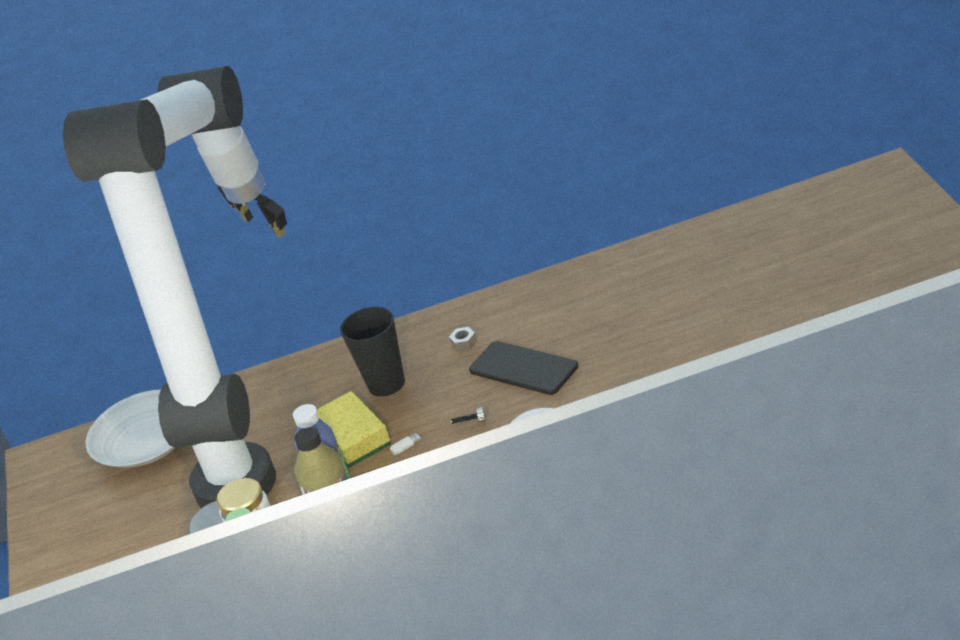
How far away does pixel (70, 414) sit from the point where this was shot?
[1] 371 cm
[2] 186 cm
[1]
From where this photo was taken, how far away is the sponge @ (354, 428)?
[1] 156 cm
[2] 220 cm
[2]
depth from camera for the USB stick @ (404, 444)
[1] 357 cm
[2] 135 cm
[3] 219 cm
[3]
